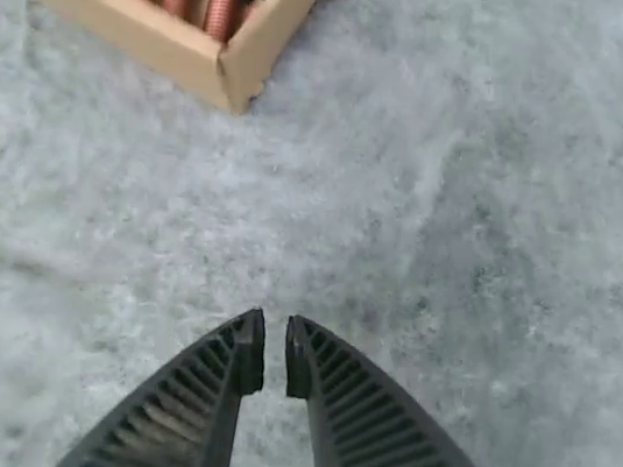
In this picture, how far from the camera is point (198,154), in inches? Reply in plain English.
Relative to the camera, point (198,154) sits at a depth of 7.2 inches.
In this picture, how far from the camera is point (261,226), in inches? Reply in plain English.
Relative to the camera, point (261,226) sits at a depth of 7.0 inches.
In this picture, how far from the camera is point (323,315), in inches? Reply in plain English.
Relative to the camera, point (323,315) sits at a depth of 6.7 inches.
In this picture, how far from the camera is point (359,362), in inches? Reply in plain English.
Relative to the camera, point (359,362) sits at a depth of 4.4 inches.
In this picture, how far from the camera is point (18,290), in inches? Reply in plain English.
Relative to the camera, point (18,290) sits at a depth of 6.7 inches.
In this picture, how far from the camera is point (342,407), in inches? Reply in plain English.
Relative to the camera, point (342,407) sits at a depth of 3.9 inches.
